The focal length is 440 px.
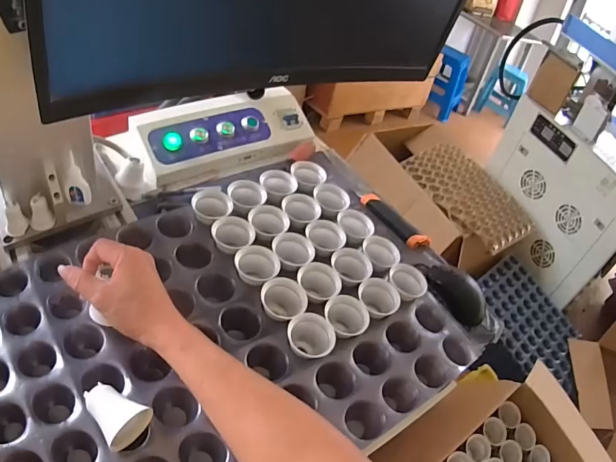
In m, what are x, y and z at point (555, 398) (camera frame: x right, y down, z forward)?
(0.516, 0.307, 0.745)

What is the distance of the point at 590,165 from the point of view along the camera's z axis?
1.432 metres

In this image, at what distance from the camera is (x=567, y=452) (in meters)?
0.641

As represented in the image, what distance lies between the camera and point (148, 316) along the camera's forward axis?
1.234ft

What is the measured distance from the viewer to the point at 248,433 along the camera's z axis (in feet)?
1.089

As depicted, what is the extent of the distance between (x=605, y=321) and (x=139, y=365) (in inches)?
107.33

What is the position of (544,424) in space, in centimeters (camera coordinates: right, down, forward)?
(46.0, 33.2, 68.4)

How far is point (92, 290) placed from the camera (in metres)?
0.374

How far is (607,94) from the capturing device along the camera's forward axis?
133.4 centimetres

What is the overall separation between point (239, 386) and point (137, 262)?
0.153 meters

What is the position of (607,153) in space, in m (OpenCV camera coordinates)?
(1.174, -0.335, 1.407)

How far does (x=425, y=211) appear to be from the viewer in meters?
1.569

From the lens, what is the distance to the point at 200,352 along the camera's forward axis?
1.189 feet

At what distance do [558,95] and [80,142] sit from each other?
1632 millimetres

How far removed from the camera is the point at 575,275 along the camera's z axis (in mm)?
1616
